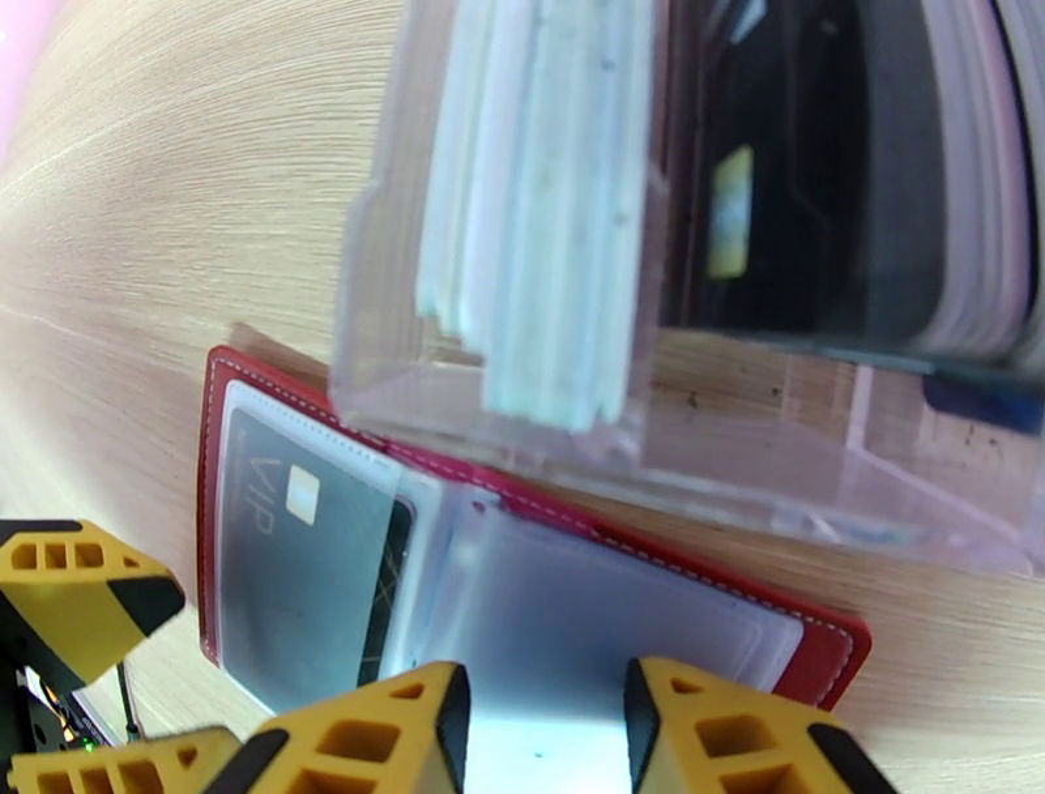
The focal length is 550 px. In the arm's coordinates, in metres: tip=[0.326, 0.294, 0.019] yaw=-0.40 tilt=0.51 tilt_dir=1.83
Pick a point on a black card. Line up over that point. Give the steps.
Black card: at (314, 575)
Where the gripper would land: (563, 667)
Offset right in the picture ~ -0.055 m
Offset up in the picture ~ 0.012 m
Picture right, in the arm's axes = (cos(yaw), sin(yaw)) = (cos(-0.40), sin(-0.40)) = (0.921, -0.389)
Picture up, in the arm's axes = (-sin(yaw), cos(yaw)) = (0.389, 0.921)
Move = offset right * picture right + offset up * picture up = -0.055 * (0.921, -0.389) + 0.012 * (0.389, 0.921) = (-0.046, 0.032) m
Target = tip + move = (0.326, 0.294) + (-0.046, 0.032) = (0.280, 0.326) m
Distance to move = sqrt((-0.046)**2 + 0.032**2) = 0.056 m
Lined up to begin with (within 0.02 m)? 0.056 >= 0.02, so no
